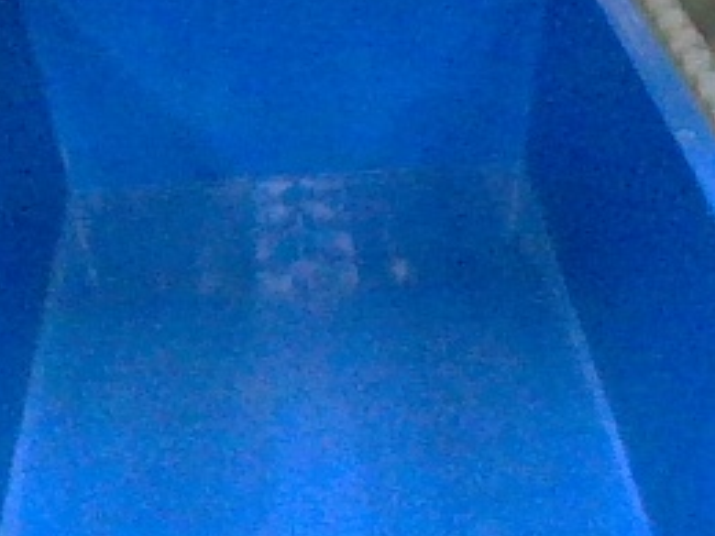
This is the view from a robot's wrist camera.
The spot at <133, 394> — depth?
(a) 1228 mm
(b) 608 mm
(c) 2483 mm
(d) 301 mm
b
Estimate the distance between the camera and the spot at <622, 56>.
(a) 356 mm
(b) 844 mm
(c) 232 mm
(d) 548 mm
d
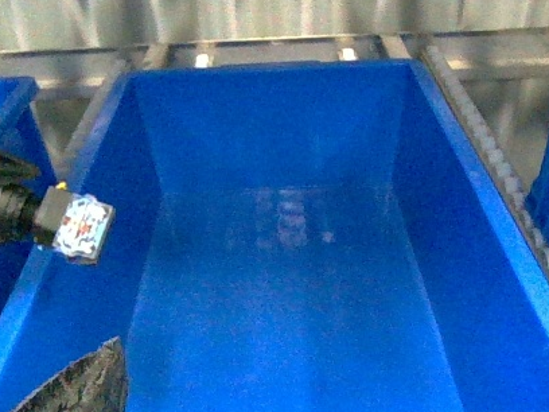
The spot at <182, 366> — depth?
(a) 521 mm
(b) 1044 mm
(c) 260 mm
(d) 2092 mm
a
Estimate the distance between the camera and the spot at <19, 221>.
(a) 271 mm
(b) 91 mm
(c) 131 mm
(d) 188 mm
a
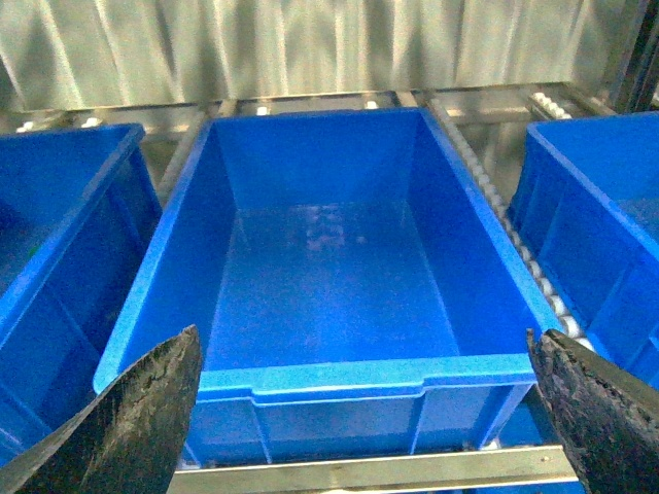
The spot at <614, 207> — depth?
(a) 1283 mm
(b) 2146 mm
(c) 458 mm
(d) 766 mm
c
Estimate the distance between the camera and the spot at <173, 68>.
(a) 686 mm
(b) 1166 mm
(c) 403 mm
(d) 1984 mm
b
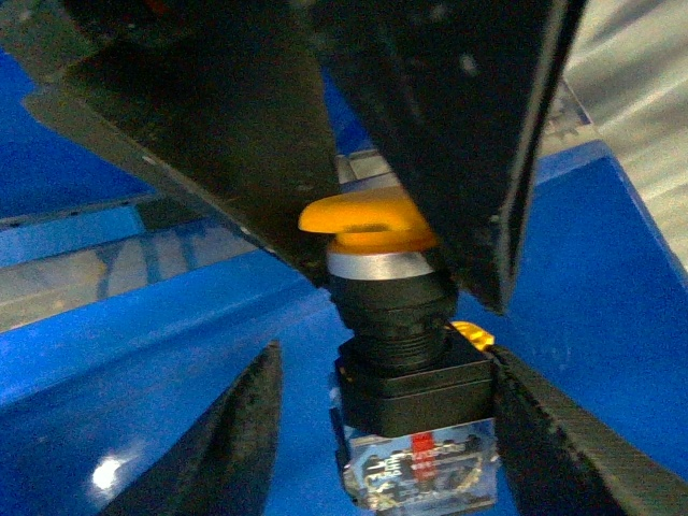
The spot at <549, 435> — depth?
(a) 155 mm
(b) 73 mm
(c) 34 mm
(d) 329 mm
b
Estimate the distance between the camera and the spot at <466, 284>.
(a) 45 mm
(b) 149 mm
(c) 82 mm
c
